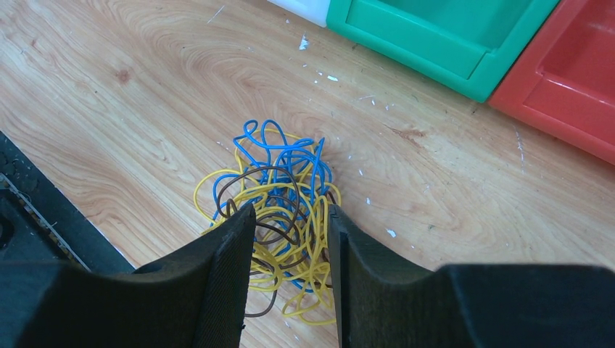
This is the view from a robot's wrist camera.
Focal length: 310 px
hand lateral shift for the red bin at (554, 93) (centimeters; positive means right): +14.1
distance camera to the red bin at (554, 93) (centimeters): 16.8
